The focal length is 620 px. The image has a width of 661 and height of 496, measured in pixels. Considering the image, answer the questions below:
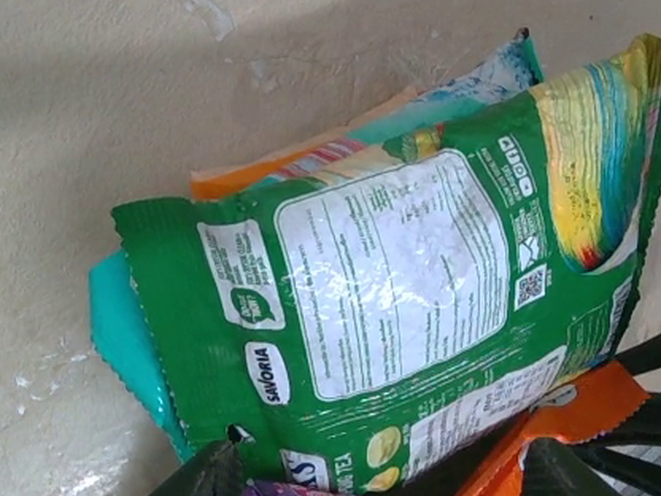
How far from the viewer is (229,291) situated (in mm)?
140

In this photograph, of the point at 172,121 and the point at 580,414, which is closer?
the point at 172,121

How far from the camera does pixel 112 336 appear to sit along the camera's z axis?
15.1 centimetres

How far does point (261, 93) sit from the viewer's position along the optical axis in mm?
198

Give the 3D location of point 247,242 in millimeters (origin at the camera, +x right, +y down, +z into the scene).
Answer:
(-17, -1, 133)

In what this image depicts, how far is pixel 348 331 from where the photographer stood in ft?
0.487

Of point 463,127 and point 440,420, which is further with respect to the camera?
point 440,420

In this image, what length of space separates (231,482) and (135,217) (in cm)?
6.2

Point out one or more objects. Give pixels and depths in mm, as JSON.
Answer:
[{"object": "teal-edged packet", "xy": [123, 337], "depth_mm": 151}]

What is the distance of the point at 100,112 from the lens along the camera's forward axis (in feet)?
0.583

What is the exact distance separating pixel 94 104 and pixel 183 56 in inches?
1.15

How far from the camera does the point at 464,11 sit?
0.230 meters

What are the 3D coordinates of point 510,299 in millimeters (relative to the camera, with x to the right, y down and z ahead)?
(50, 14, 169)

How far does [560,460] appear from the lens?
0.083 metres

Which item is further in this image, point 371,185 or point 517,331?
point 517,331

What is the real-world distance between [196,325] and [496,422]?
0.382 feet

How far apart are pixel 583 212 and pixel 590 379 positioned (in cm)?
7.5

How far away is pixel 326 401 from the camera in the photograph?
0.159m
